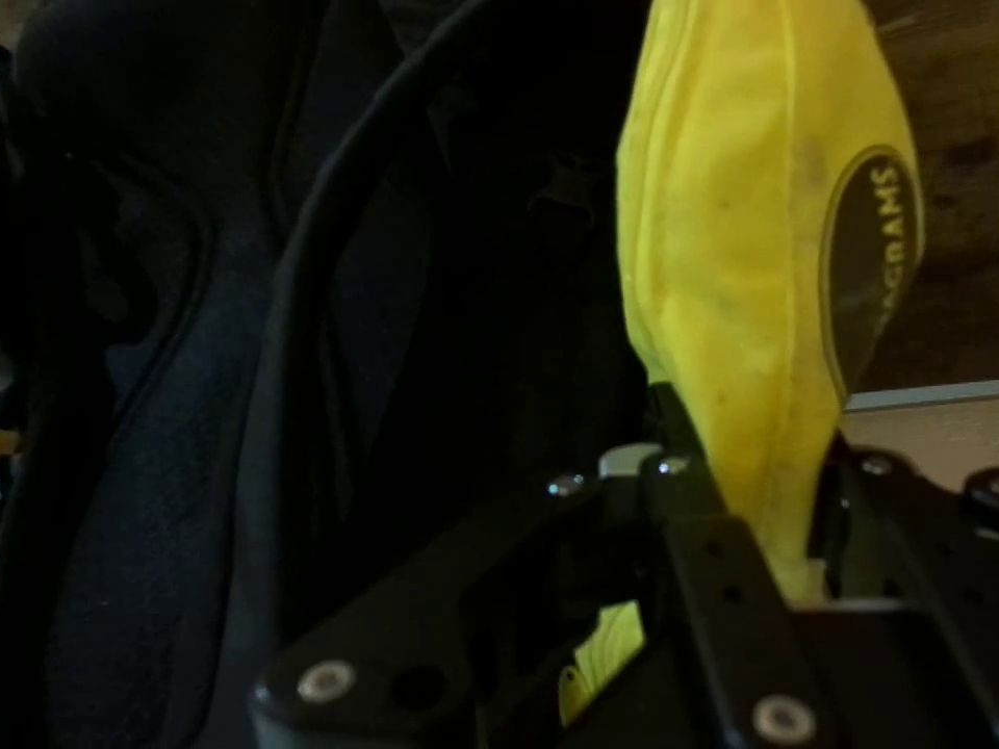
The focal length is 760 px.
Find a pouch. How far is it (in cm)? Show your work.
Position in the image: (739, 229)
Edges: (623, 301), (899, 301)
Size in pixels = 899 − 623 = 276 px
Actual size ≈ 4.8 cm
Distance = focal length × actual size ÷ size in pixels = 760 × 4.8 ÷ 276 = 13.2 cm
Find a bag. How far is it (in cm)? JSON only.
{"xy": [176, 436], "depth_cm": 30.5}
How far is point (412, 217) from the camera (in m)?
0.329
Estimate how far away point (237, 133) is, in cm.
35.4
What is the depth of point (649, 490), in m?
0.122
